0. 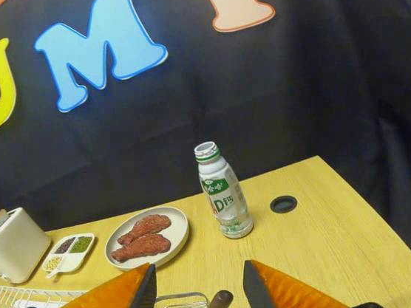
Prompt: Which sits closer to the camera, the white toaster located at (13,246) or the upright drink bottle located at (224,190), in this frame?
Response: upright drink bottle

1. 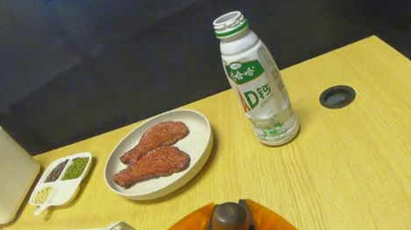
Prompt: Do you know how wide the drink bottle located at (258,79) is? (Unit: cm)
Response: 5.5

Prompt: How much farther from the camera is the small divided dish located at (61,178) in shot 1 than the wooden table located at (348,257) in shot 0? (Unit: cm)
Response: 22.3

